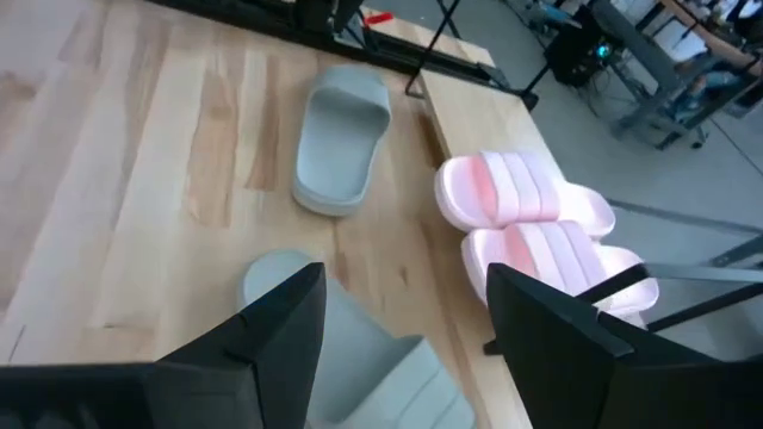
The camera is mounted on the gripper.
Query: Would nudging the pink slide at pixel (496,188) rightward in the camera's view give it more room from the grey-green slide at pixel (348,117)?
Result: yes
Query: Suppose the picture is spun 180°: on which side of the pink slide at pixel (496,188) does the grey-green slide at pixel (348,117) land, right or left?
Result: right
